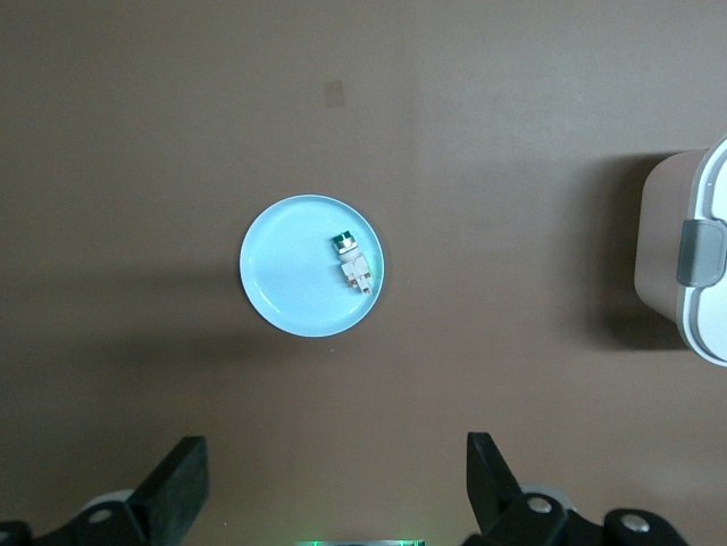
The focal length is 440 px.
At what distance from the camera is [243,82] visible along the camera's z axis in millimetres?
534

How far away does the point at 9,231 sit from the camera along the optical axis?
1.897ft

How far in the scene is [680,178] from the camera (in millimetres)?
450

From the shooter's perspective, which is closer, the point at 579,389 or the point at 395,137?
the point at 395,137

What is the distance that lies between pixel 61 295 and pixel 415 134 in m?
0.518

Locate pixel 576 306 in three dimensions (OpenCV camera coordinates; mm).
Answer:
(277, 38, 581)

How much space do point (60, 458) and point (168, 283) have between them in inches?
12.84

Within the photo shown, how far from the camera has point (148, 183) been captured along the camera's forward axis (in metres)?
0.562

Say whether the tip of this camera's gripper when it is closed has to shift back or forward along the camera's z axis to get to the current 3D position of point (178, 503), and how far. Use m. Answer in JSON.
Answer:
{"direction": "back", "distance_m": 0.036}

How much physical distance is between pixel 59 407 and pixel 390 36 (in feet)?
2.220

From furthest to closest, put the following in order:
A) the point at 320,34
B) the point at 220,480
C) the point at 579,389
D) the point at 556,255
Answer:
the point at 220,480, the point at 579,389, the point at 556,255, the point at 320,34

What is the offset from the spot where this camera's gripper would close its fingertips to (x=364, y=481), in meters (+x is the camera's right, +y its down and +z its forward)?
(0.006, 0.235, 0.478)

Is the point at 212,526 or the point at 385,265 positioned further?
the point at 212,526

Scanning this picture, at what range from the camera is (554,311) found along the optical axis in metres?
0.583

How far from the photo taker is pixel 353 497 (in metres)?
0.648

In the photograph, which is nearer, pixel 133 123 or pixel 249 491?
pixel 133 123

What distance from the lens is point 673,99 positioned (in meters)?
0.526

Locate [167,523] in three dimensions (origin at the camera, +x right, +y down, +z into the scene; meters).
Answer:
(-0.055, 0.068, 0.121)

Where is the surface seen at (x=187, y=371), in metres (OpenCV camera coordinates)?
(-0.250, 0.130, 0.613)

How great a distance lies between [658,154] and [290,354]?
53.6 cm

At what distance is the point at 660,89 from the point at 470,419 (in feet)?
1.580

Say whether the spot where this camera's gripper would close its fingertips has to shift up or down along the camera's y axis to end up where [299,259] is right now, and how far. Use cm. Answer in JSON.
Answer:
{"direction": "up", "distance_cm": 8.6}

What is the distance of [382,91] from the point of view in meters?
0.533

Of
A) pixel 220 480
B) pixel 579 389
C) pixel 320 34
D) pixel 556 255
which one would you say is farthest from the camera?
pixel 220 480

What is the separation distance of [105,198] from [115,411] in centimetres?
30.2

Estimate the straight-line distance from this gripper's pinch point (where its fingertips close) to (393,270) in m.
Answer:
0.422

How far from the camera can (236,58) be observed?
20.81 inches
